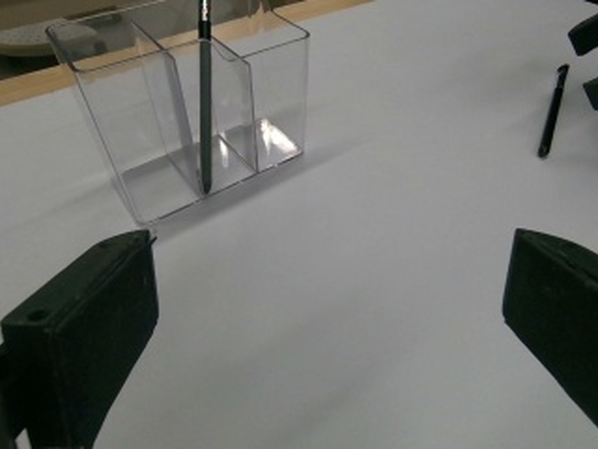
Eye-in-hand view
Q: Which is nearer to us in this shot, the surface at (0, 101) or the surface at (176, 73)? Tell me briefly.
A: The surface at (176, 73) is the nearer one.
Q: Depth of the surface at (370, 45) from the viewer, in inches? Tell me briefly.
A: It's 16.3 inches away.
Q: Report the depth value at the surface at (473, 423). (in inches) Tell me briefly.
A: Its depth is about 6.8 inches.
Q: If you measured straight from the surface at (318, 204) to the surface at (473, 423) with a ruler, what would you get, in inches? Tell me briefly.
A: Just about 5.6 inches.
